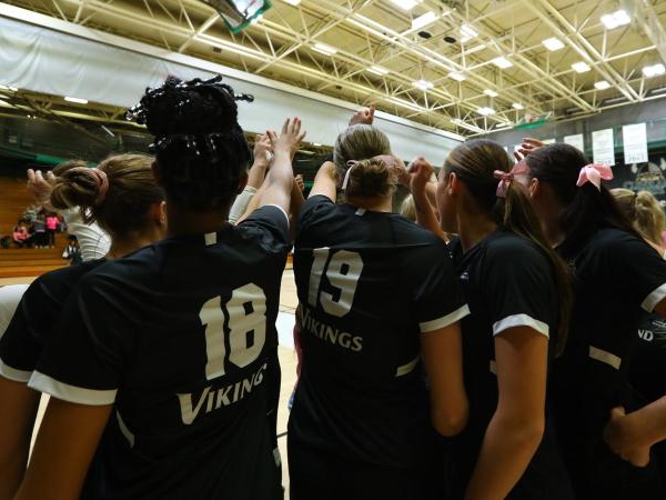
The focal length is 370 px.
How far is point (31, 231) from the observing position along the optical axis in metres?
15.5

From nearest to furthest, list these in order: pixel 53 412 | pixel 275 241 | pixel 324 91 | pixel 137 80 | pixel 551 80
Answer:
1. pixel 53 412
2. pixel 275 241
3. pixel 137 80
4. pixel 551 80
5. pixel 324 91

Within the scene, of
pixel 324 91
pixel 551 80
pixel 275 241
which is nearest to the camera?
pixel 275 241

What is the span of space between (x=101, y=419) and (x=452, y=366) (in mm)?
913

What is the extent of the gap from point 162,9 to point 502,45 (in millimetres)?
9967

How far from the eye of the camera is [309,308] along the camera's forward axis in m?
1.42

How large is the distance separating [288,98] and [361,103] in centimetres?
472

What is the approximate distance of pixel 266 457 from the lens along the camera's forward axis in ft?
3.83

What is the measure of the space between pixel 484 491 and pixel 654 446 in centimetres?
130

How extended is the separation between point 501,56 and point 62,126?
59.5 ft

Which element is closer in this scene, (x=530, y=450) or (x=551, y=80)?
(x=530, y=450)

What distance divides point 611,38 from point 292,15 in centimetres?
1028

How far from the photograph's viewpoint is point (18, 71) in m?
8.32

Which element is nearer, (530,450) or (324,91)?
(530,450)

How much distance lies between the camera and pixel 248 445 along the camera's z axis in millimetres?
1103

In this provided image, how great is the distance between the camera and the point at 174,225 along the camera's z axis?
3.24 feet

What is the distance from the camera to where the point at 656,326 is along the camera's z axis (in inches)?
68.6

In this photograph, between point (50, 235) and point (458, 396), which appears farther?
point (50, 235)

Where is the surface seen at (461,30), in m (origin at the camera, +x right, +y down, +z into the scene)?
(3.56, -6.06, 10.04)

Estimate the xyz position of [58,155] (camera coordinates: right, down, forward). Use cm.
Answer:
(-1145, -398, 1624)

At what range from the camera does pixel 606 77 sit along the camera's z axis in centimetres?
1197

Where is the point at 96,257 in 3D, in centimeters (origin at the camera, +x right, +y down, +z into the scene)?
(-111, 3, 182)

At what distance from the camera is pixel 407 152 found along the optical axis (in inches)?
597
